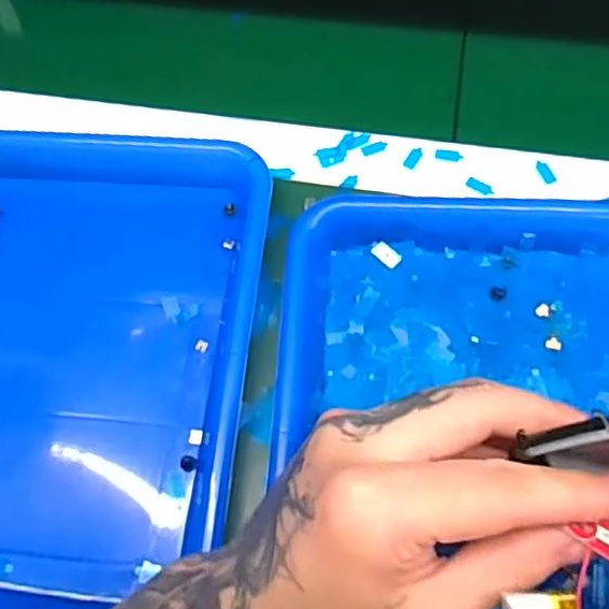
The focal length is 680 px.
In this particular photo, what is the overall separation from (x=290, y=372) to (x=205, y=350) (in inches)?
2.10

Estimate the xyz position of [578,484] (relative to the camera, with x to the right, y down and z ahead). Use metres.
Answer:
(0.080, 0.050, 0.212)

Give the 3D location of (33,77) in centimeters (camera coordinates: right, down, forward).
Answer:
(-43.5, -36.7, 103.3)

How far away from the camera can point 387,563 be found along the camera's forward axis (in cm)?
19.9

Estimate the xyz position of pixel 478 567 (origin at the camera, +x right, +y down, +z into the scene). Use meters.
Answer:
(0.051, 0.075, 0.218)

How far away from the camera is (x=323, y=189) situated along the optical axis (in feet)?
1.29

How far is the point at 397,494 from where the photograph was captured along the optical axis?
0.20 meters

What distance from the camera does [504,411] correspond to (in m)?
0.22

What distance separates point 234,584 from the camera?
0.763 feet

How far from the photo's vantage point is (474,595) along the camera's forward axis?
0.710 feet

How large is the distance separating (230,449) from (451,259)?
0.496ft

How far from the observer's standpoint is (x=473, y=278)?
0.36m

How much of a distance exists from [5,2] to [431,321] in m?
0.89

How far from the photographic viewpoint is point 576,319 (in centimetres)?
35.1

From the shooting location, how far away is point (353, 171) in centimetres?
39.7
